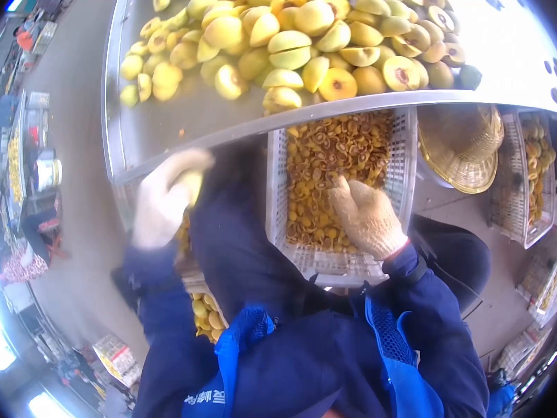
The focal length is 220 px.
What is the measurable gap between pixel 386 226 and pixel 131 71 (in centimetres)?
62.2

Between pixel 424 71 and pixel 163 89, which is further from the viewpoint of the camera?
pixel 163 89

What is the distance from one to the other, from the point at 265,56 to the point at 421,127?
1.336ft

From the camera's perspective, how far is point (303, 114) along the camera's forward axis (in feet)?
0.974

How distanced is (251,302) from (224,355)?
0.186 meters

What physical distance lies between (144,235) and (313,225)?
55.6cm

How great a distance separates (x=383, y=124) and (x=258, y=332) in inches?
23.83

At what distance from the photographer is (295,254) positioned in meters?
0.688

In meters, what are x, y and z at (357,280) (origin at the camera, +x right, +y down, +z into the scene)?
(0.215, 0.194, 0.529)

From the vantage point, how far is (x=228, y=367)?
196 millimetres

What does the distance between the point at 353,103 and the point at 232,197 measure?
0.985 ft

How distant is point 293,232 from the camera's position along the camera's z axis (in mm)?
753

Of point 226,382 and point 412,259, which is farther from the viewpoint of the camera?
point 412,259

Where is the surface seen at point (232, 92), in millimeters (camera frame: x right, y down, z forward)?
(-75, -196, 315)

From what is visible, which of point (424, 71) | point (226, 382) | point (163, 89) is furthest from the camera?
point (163, 89)

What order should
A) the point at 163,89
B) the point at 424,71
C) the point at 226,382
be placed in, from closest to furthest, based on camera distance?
the point at 226,382
the point at 424,71
the point at 163,89

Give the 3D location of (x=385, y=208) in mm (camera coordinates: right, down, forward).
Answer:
(155, 0, 286)

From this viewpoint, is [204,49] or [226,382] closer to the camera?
[226,382]

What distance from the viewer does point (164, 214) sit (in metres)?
0.235

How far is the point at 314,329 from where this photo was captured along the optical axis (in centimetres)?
28.8

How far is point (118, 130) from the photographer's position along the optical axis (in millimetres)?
406

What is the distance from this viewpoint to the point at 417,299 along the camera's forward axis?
26.4 centimetres

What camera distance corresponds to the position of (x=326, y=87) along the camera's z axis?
30.3 centimetres
